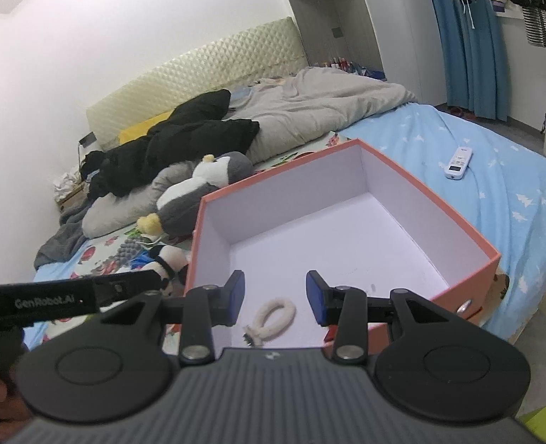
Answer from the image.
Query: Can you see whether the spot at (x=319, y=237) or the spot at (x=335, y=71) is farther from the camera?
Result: spot at (x=335, y=71)
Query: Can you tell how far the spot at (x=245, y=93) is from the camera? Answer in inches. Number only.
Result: 44.5
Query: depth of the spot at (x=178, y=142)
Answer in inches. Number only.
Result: 28.3
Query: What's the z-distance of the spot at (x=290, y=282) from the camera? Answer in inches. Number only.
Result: 15.4
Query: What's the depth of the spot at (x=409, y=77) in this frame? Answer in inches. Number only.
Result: 64.1
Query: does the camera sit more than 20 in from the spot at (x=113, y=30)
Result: Yes
